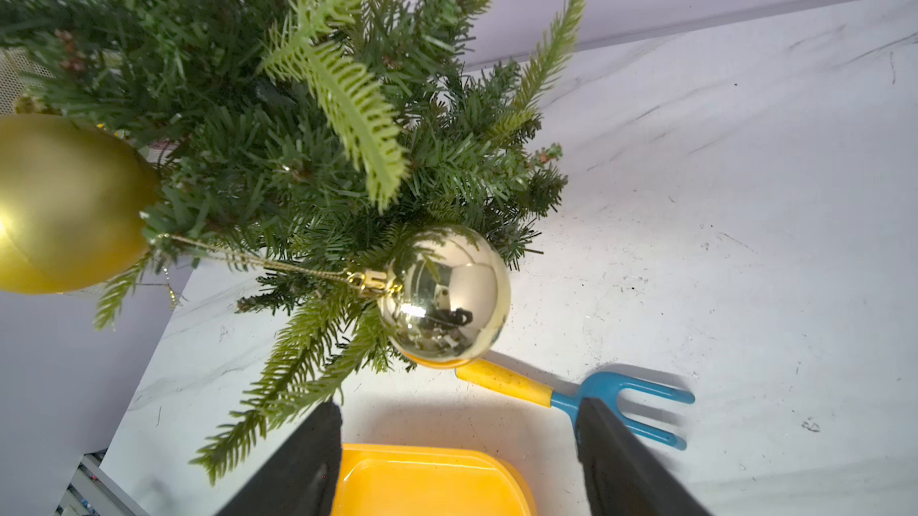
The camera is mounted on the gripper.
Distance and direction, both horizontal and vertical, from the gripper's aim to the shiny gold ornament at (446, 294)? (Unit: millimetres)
Move the gripper 4 millimetres to the left and 5 millimetres up.

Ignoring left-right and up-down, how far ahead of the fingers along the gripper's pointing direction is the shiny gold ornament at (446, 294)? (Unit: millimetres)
The shiny gold ornament at (446, 294): 46 millimetres.

